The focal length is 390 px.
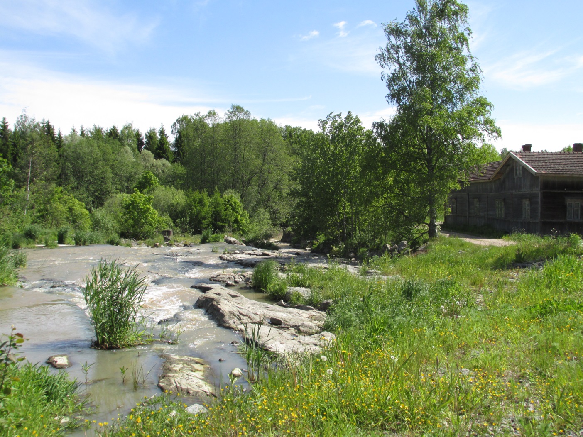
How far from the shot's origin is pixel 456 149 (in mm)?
20938

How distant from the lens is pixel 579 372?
14.5ft

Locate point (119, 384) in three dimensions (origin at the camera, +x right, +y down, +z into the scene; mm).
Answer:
(-2672, 2572, 6012)

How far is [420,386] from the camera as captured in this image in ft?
14.4

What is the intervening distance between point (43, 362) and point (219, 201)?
100 feet

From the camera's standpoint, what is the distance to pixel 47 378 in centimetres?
506

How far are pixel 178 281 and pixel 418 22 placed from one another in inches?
762

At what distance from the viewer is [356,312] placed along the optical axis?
8375 mm

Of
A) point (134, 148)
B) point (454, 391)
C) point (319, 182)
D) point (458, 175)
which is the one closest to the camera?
point (454, 391)

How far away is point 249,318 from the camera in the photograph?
963 cm

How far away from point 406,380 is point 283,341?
348cm

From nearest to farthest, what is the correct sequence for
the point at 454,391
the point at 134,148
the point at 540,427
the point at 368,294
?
the point at 540,427 → the point at 454,391 → the point at 368,294 → the point at 134,148

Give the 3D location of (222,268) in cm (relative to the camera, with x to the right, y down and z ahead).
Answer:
(-341, 247, 1920)

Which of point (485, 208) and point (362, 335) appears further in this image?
point (485, 208)

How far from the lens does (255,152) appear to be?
4512 centimetres

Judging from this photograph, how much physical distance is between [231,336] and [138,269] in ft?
34.1

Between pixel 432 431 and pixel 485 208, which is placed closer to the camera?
pixel 432 431

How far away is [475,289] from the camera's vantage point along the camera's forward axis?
34.9ft

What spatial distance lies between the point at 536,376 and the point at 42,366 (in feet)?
21.1

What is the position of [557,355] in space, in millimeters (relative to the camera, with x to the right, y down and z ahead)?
(3656, 1878, 5324)

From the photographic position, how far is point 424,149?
22641 mm

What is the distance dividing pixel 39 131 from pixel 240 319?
4159 cm

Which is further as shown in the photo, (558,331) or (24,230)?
(24,230)
